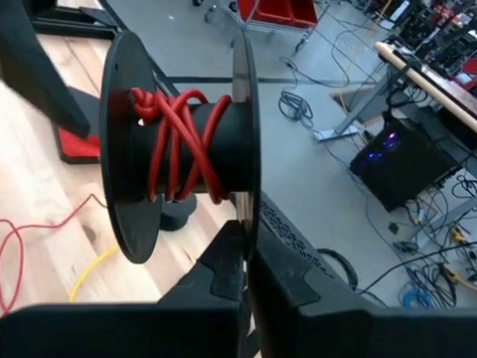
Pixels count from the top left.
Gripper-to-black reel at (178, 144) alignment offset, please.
0.8 inches to the left; 1.2 inches up.
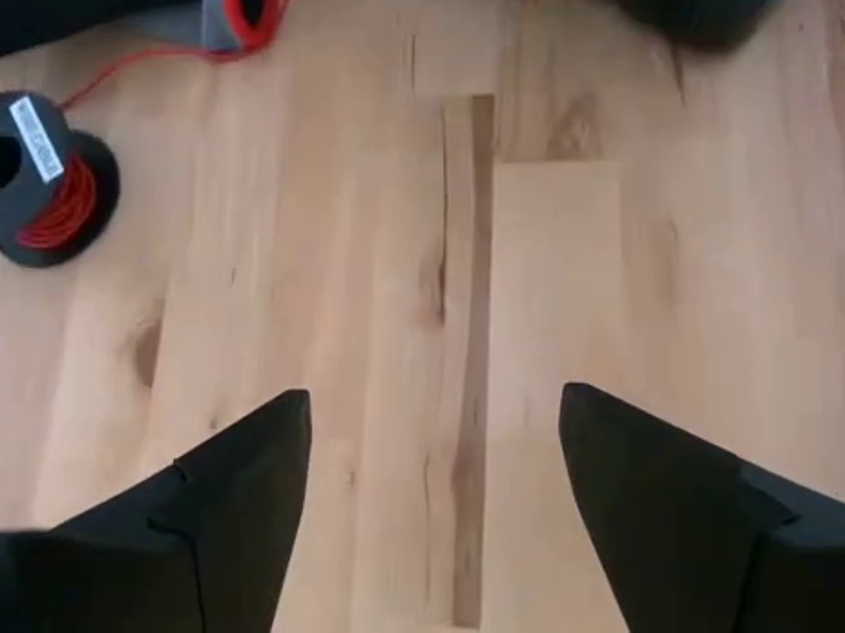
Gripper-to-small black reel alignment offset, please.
6.6 inches to the left; 1.1 inches up.
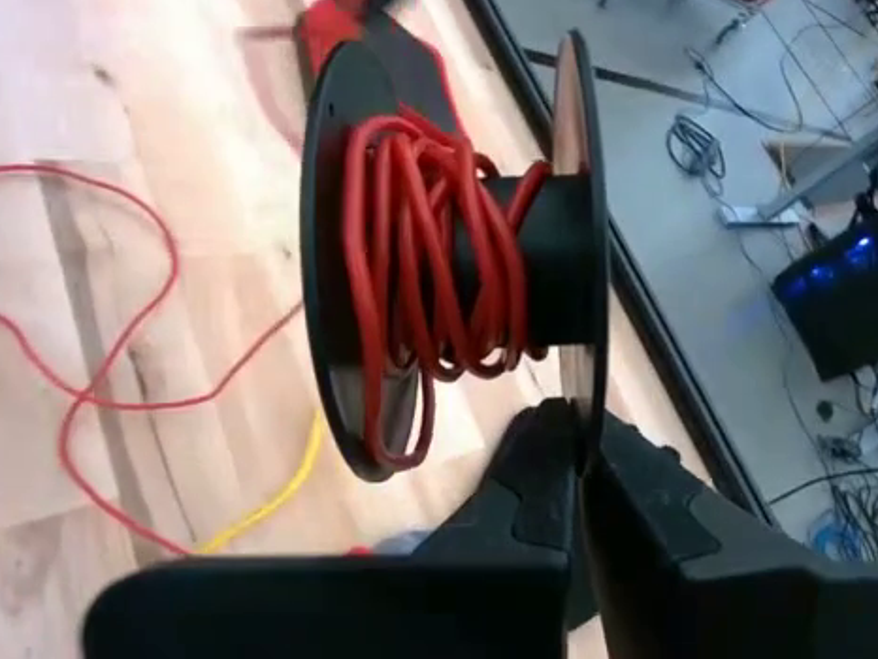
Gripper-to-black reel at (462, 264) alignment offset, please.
0.8 inches to the left; 1.1 inches up.
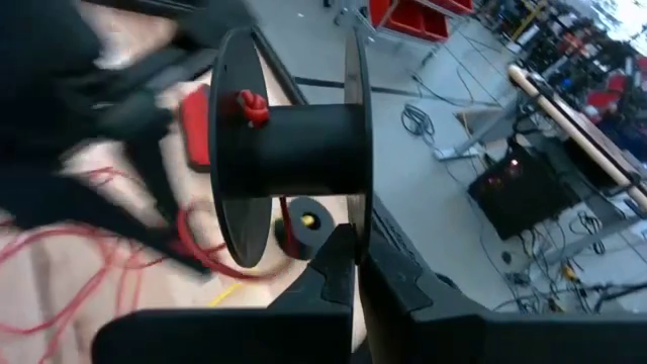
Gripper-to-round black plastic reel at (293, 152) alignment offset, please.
0.8 inches to the left; 1.2 inches up.
